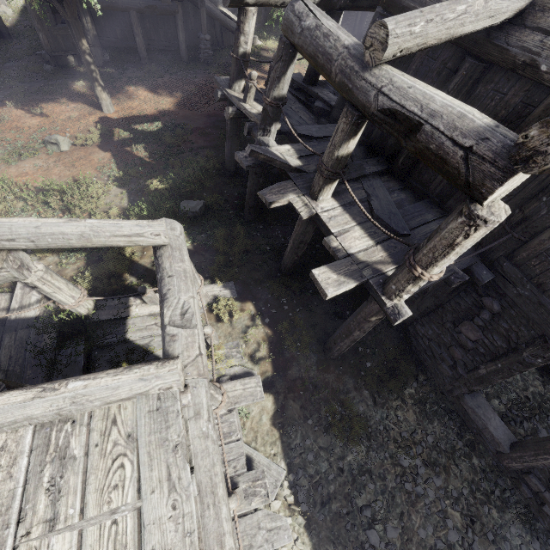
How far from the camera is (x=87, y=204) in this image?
27.1 ft

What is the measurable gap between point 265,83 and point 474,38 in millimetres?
5862

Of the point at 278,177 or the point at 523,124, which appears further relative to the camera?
the point at 278,177

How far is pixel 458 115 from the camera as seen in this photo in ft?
9.08

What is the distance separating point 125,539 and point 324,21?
6461 mm

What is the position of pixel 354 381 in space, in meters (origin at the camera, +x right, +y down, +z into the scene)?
(1.90, 2.56, 6.57)

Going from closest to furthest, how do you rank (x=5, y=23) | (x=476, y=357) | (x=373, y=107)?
(x=373, y=107)
(x=476, y=357)
(x=5, y=23)

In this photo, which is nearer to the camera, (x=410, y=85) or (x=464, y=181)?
(x=464, y=181)

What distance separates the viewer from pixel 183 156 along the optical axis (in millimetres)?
10469

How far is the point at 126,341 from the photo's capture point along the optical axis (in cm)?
590

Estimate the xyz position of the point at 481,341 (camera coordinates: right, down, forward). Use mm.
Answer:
(4043, 1303, 5379)

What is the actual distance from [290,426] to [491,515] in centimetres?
469

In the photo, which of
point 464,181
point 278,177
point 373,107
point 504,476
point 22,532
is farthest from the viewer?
point 278,177

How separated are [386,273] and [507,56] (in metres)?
3.44

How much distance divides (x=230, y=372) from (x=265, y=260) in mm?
3006

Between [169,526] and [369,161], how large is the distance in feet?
21.9

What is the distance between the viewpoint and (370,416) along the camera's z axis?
6.45 m

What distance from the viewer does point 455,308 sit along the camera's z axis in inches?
225

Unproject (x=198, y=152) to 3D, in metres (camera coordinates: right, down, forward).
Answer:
(-2.96, -4.77, 10.71)

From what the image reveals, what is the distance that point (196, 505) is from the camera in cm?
263

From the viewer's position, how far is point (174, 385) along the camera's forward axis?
9.80 ft

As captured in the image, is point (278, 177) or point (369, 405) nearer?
point (369, 405)

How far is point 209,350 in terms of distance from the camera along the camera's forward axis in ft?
19.3
